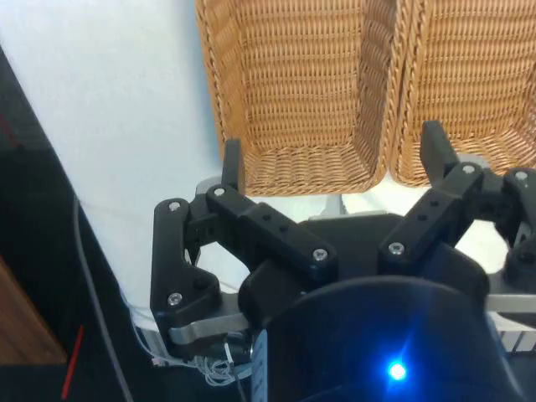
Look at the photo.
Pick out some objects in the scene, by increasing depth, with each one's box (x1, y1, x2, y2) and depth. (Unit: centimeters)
1. brown wicker basket: [390, 0, 536, 185]; 56.9 cm
2. brown wicker basket: [196, 0, 411, 195]; 59.5 cm

